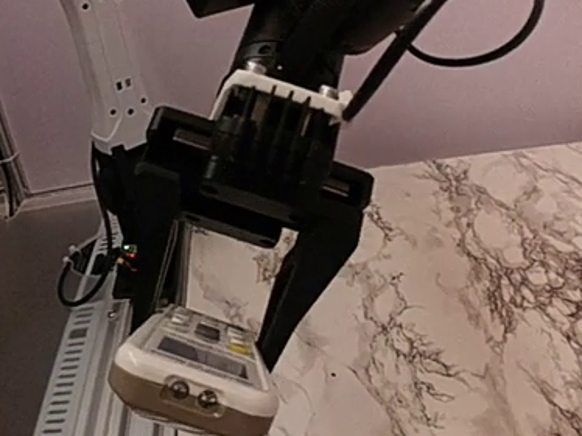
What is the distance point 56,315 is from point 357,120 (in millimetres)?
513

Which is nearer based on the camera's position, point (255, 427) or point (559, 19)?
point (255, 427)

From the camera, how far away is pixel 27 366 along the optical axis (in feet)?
1.540

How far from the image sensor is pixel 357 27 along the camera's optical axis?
0.712 feet

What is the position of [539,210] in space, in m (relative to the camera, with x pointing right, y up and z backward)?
(0.311, 0.009, -0.624)

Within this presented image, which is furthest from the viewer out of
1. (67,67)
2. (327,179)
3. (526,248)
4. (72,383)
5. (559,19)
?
(559,19)

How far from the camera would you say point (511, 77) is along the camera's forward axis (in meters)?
0.808

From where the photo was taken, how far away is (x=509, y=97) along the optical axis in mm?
825

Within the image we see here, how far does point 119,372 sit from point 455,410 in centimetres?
33.1

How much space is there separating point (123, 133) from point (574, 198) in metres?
0.557

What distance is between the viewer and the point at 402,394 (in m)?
0.414

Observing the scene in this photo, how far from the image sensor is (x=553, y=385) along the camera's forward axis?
398 mm

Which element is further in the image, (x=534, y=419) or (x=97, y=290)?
(x=97, y=290)

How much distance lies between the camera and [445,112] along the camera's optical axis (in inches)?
32.26

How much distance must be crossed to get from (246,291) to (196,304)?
5.3cm

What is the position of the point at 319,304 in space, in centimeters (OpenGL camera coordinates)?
(2.9, -8.4, -52.1)

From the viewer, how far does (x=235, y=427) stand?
138mm

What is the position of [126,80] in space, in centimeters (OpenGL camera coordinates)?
(-15.9, 13.6, -49.7)

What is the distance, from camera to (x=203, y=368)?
0.146 metres

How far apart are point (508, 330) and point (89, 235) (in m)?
0.518

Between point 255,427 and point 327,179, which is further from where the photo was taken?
point 327,179

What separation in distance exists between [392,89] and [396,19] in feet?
1.964

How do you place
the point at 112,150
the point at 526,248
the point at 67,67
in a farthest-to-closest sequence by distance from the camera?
1. the point at 67,67
2. the point at 526,248
3. the point at 112,150
